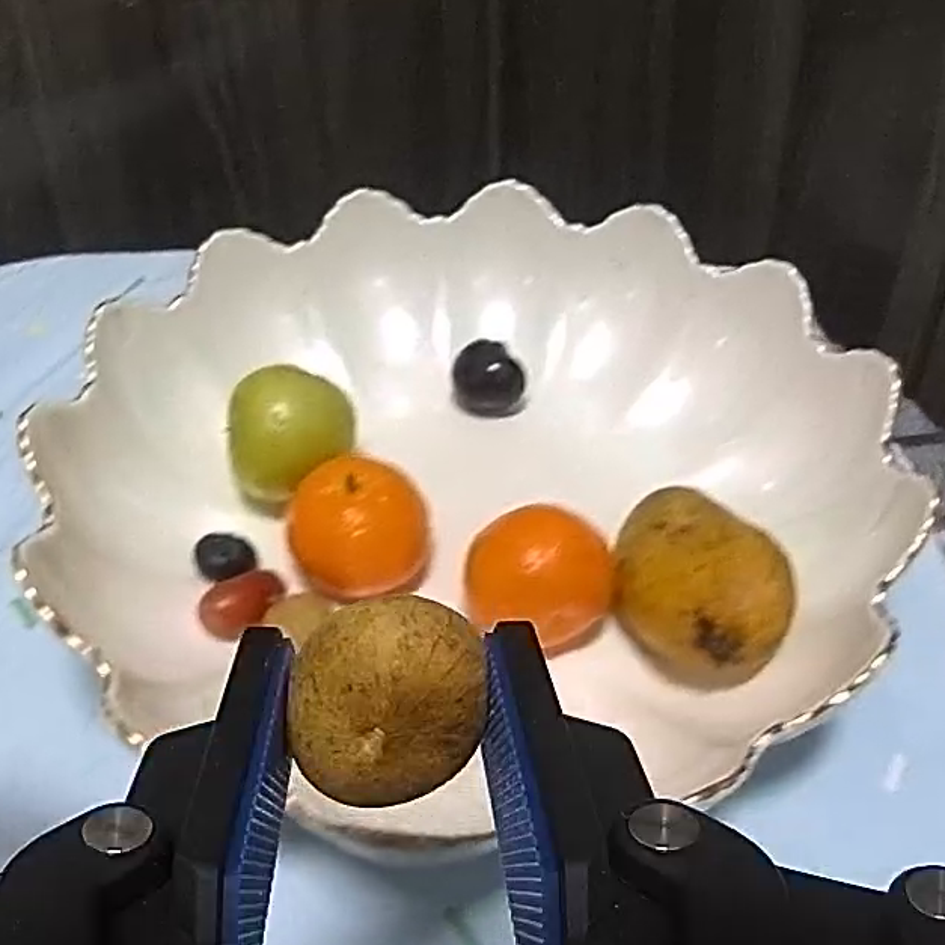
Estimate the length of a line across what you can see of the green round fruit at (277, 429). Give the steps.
Physical size ≈ 4.5 cm
Opposite edges: (232, 467), (332, 384)
Apparent size = √((332 − 232)² + (467 − 384)²) = 130 px
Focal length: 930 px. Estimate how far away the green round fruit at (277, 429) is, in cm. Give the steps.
Distance from the camera = focal length × physical size ÷ apparent size = 930 × 4.5 ÷ 130 = 32.2 cm
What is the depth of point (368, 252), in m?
0.39
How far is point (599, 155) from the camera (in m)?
0.60
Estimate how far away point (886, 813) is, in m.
0.23
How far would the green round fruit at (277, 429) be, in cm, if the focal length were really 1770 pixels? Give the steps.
Distance from the camera = focal length × physical size ÷ apparent size = 1770 × 4.5 ÷ 130 = 61.3 cm
